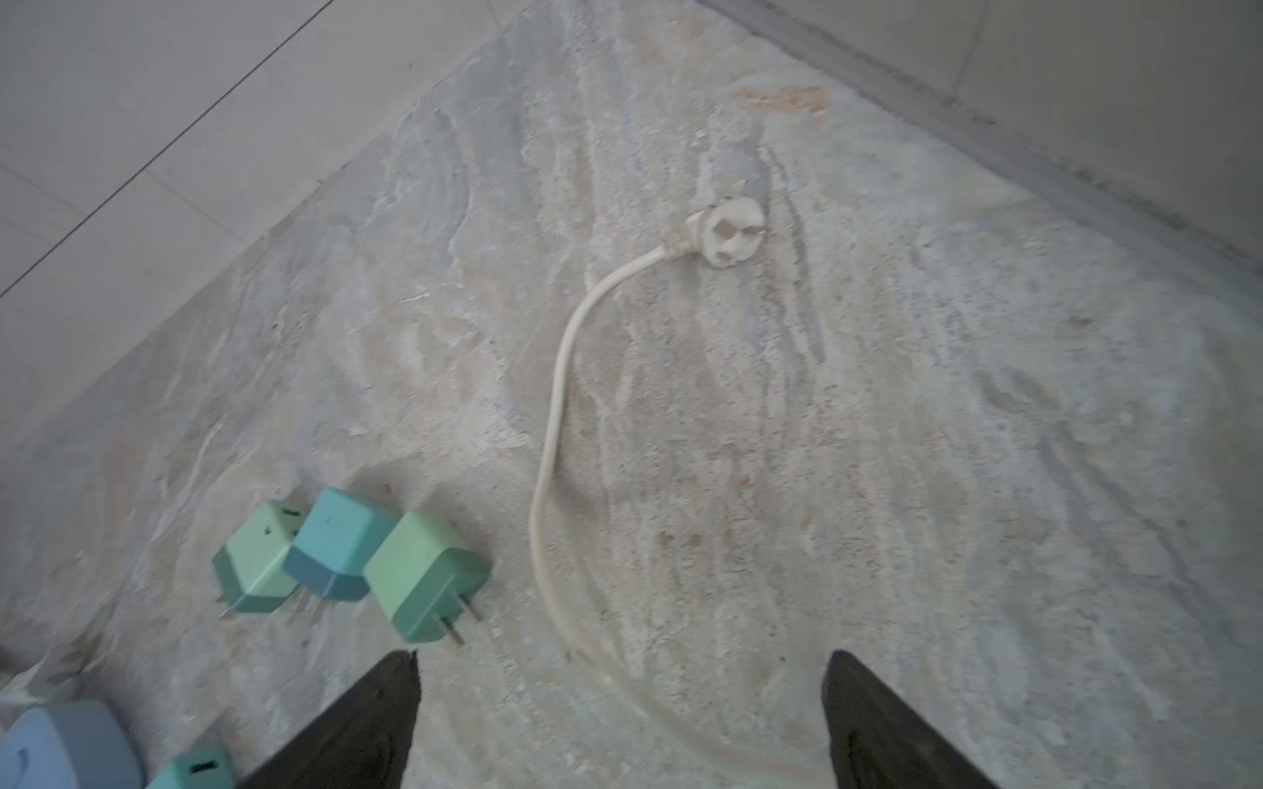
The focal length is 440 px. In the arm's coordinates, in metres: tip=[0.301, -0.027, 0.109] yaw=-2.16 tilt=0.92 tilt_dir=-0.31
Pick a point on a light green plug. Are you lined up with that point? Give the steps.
Light green plug: at (423, 577)
Going straight down, the gripper lands at: (688, 654)
Offset right in the image ≈ -0.115 m
Offset up in the image ≈ 0.030 m
Image right, in the arm's axes = (cos(yaw), sin(yaw)) = (cos(-2.16), sin(-2.16)) = (-0.556, -0.831)
Image up, in the arm's axes = (-sin(yaw), cos(yaw)) = (0.831, -0.556)
Move = offset right × image right + offset up × image up = -0.115 × (-0.556, -0.831) + 0.030 × (0.831, -0.556) = (0.089, 0.079) m
Goal = tip + move = (0.301, -0.027) + (0.089, 0.079) = (0.390, 0.052) m
Distance to move = √(0.089² + 0.079²) = 0.119 m
Lined up (within 0.02 m)? 0.119 ≥ 0.02, so no
